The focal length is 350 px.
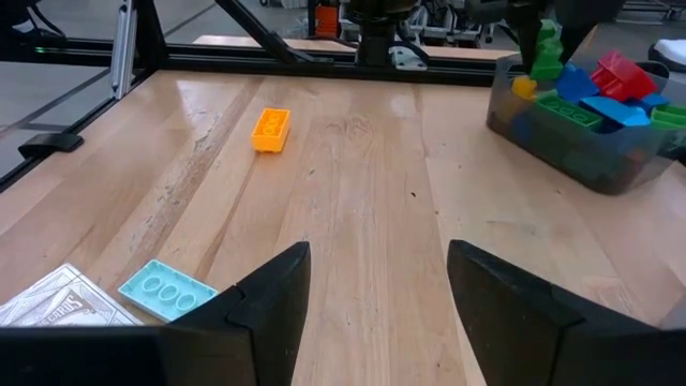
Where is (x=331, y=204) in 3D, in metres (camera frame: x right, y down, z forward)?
(-0.012, 0.008, 0.333)

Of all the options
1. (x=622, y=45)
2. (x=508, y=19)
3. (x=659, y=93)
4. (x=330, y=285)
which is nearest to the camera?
(x=330, y=285)

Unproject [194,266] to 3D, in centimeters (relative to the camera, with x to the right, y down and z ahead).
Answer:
(-11.9, 5.6, 27.4)

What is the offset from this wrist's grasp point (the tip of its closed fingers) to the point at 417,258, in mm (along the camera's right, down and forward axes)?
(50, 34, 176)

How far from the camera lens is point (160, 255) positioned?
28.0cm

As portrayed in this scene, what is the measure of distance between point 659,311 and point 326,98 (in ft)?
1.400

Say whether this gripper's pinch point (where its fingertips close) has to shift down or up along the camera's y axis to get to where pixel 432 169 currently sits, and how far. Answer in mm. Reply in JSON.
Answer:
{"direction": "up", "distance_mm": 46}

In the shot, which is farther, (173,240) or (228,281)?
(173,240)

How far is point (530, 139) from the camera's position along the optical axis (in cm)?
39.9

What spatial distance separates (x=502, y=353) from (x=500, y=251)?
240 mm

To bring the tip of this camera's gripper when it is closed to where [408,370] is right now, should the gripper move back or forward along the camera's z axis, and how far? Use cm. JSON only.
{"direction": "forward", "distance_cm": 10.8}

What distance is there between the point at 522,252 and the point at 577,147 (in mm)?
150

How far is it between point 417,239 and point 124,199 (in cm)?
27.8

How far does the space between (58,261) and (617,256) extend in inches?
18.18

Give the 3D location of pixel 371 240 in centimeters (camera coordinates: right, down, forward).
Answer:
(2.3, 3.9, 30.0)

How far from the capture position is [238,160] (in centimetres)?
38.4

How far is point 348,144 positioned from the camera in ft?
1.360

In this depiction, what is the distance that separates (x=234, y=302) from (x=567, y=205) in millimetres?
369

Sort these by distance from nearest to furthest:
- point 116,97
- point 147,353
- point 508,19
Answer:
point 147,353
point 508,19
point 116,97

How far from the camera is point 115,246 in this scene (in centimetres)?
28.7

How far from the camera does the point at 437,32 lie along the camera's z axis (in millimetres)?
2048

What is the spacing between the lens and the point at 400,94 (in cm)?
52.2

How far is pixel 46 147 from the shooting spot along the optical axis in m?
0.383

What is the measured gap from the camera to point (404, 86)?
1.790ft

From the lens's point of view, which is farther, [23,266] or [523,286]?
[23,266]

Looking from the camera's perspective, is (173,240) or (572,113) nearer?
(173,240)

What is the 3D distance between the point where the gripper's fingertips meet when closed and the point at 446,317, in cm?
16.5
